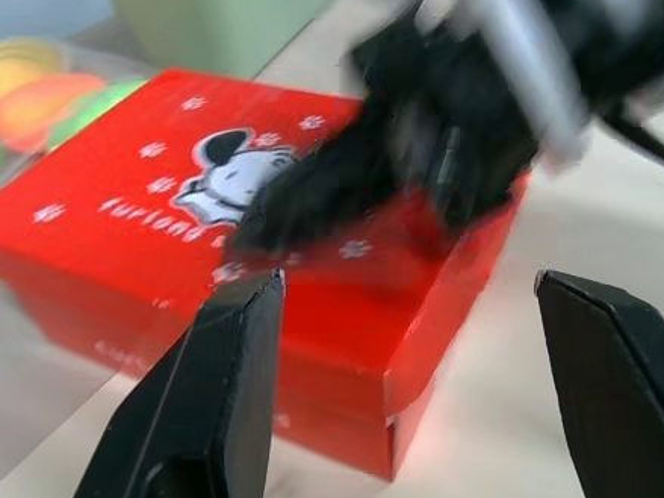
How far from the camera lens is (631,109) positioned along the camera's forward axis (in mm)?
210

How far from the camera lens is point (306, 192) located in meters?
0.197

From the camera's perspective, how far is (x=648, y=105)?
0.672 feet

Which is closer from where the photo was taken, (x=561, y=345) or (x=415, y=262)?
(x=561, y=345)

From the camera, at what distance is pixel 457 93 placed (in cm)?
16.2

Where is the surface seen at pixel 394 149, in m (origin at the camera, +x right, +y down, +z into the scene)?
(0.020, -0.032, 0.189)

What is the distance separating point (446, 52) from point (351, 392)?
10.8 centimetres

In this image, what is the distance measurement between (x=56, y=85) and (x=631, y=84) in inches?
15.83

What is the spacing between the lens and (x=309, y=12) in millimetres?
561

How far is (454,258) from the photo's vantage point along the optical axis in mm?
223

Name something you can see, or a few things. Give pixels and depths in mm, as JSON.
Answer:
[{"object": "lid", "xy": [168, 186], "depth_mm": 270}]

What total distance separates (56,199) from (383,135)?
0.159m

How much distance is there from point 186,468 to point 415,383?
166mm

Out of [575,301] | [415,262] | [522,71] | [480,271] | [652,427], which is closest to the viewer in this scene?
[652,427]

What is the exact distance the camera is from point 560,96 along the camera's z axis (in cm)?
15.8

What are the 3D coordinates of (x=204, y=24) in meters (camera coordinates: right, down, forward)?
(-0.094, -0.167, 0.454)

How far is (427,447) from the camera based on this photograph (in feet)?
0.787

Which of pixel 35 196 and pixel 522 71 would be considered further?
pixel 35 196
